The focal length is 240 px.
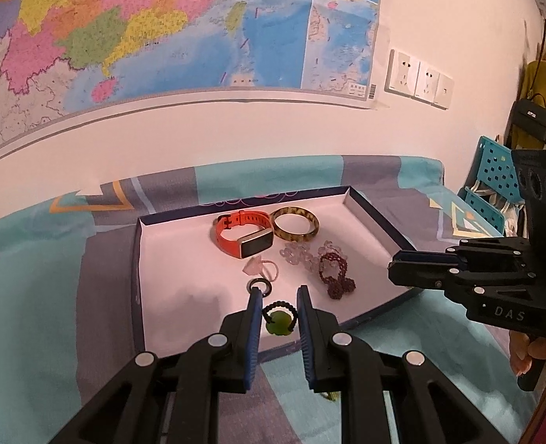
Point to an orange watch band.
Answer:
(233, 240)

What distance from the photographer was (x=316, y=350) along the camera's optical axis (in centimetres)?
7.4

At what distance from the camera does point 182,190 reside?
1.068 ft

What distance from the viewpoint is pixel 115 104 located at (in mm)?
236

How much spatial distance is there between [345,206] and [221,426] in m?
0.329

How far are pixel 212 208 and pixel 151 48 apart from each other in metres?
0.226

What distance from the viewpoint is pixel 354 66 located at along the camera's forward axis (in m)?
0.326

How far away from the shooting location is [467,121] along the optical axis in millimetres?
512

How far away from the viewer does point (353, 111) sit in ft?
1.249

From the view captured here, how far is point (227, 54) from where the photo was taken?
0.258 metres

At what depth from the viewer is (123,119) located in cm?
25.3

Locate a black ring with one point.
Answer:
(261,280)

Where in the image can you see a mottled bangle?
(296, 237)

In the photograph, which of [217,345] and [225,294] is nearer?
[217,345]

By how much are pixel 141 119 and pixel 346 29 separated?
1.095ft

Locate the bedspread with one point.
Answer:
(41, 293)

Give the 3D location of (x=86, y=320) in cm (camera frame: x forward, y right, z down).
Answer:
(17.1, -18.5, 9.4)

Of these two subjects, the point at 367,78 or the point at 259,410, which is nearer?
the point at 259,410

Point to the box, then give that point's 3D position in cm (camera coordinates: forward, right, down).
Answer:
[137,261], at (21.3, -13.6, 3.9)

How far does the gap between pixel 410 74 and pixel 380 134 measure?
151mm

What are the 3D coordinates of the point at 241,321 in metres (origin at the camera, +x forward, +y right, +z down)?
(0.092, -0.013, 0.041)

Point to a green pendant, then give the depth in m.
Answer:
(277, 326), 0.121 m

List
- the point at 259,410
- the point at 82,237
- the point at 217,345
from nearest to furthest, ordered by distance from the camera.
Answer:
1. the point at 217,345
2. the point at 259,410
3. the point at 82,237
